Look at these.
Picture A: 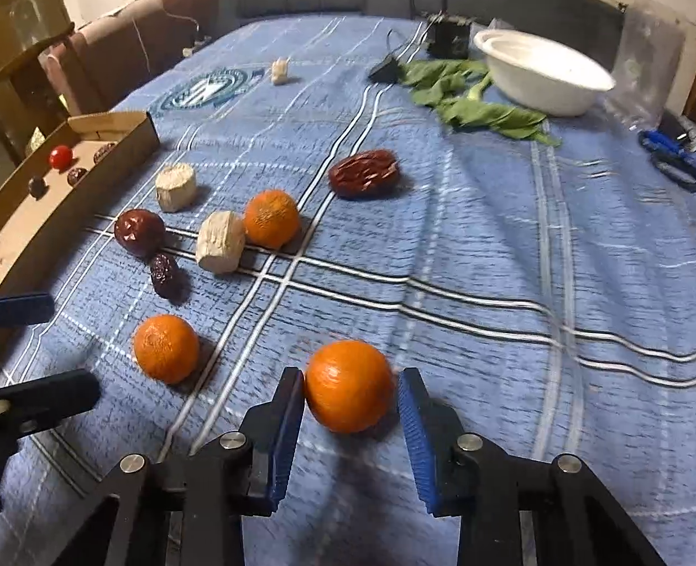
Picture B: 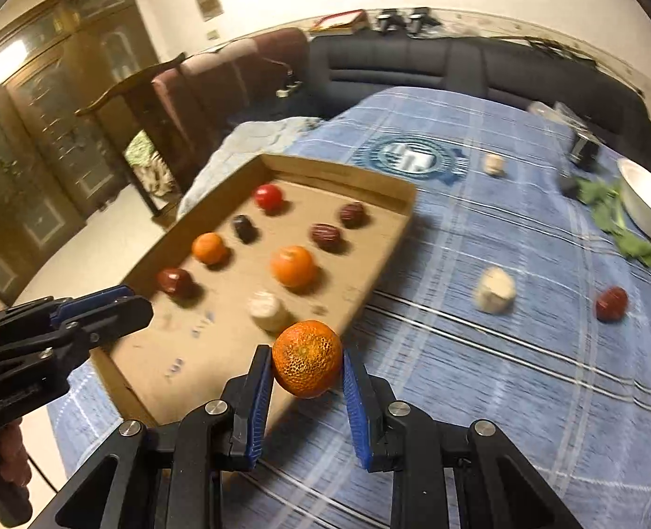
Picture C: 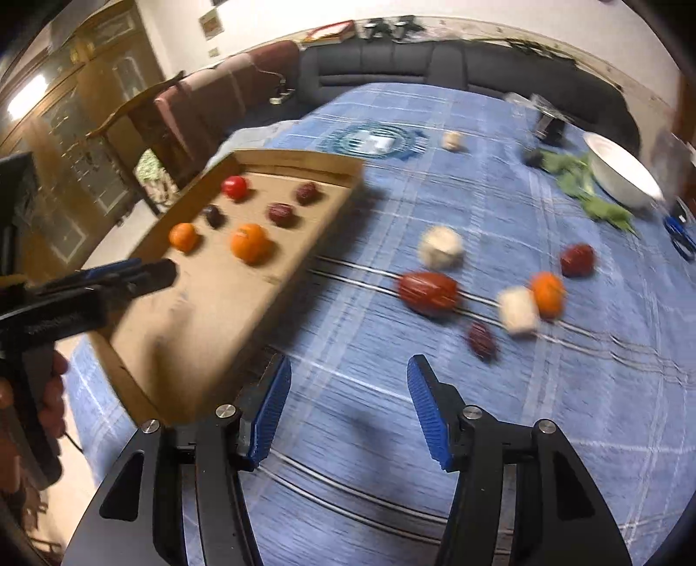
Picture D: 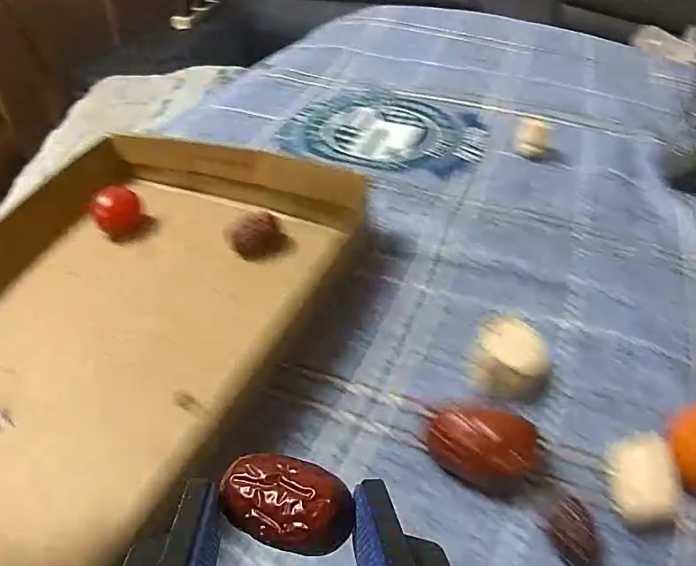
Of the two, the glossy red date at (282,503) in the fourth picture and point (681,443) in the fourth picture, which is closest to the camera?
The glossy red date at (282,503) in the fourth picture
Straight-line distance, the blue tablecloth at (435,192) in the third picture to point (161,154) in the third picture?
Approximately 1.002 meters
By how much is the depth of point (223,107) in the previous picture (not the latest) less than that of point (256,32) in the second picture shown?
0.486 meters
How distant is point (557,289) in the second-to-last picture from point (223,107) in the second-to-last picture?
Approximately 1.555 meters
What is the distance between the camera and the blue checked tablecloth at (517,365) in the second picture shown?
Approximately 0.166 meters
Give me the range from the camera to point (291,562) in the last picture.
Approximately 0.176 meters
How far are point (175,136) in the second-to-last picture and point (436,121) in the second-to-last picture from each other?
Approximately 0.943 meters
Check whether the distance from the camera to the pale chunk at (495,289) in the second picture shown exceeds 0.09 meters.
Yes
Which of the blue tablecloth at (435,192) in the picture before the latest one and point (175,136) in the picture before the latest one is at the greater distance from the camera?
Point (175,136) in the picture before the latest one
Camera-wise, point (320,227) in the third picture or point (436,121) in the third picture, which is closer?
Point (320,227) in the third picture
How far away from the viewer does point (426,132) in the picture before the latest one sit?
Approximately 0.334 meters
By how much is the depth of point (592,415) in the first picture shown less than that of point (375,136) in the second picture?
0.295 meters
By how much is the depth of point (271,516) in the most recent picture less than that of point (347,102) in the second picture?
1.167 meters
